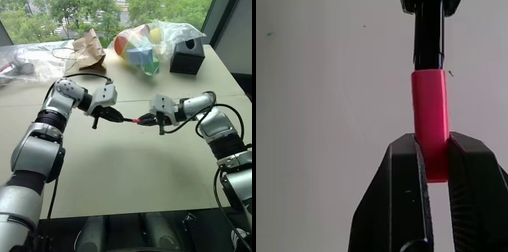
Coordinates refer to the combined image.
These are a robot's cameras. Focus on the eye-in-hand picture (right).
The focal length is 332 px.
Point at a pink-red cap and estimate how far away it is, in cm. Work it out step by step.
Location: (430, 120)
Opposite edges: (428, 70), (435, 182)
Apparent size = √((435 − 428)² + (182 − 70)²) = 112 px
Real size ≈ 3.3 cm
Depth = focal length × real size ÷ apparent size = 332 × 3.3 ÷ 112 = 9.8 cm
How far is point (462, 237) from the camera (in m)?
0.072
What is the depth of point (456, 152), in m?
0.086
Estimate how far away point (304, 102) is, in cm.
16.0
